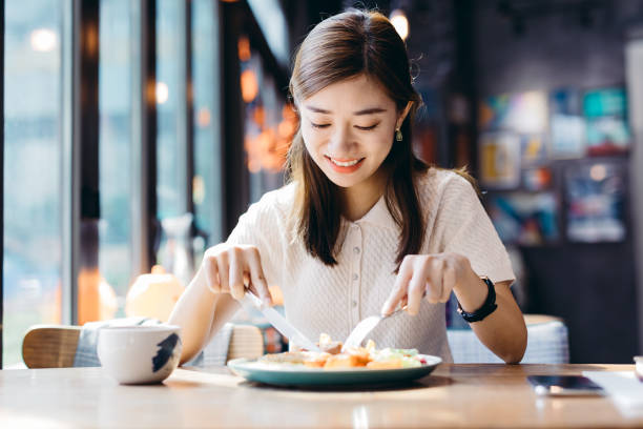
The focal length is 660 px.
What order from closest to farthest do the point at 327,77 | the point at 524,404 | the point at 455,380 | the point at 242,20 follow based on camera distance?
the point at 524,404, the point at 455,380, the point at 327,77, the point at 242,20

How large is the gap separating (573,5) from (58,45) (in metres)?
5.19

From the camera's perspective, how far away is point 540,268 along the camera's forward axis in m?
5.87

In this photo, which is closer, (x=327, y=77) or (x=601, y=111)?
(x=327, y=77)

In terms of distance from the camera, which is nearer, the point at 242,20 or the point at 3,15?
the point at 3,15

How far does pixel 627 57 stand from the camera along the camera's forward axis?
576 cm

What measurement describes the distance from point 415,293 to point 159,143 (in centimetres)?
208

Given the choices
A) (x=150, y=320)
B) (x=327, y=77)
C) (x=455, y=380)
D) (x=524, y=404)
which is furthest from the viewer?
(x=150, y=320)

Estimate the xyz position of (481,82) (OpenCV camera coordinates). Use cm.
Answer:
(152, -125, 623)

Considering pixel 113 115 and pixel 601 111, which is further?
pixel 601 111

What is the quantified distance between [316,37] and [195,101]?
2.20 metres

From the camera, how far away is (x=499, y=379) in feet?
3.07

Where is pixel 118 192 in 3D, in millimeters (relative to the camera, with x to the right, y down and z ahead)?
(-752, -80, 2436)

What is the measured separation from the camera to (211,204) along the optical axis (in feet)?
12.6

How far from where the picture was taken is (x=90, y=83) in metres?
2.09

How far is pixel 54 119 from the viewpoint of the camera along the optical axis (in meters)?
1.98

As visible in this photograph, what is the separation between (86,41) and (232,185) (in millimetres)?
1972

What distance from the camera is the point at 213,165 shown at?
389 cm

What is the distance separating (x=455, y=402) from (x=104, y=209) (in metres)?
1.81

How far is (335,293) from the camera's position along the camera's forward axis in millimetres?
1455

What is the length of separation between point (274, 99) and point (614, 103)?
2963 millimetres

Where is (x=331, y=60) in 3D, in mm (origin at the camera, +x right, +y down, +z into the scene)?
(20, -306, 1308)

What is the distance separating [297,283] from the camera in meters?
1.50
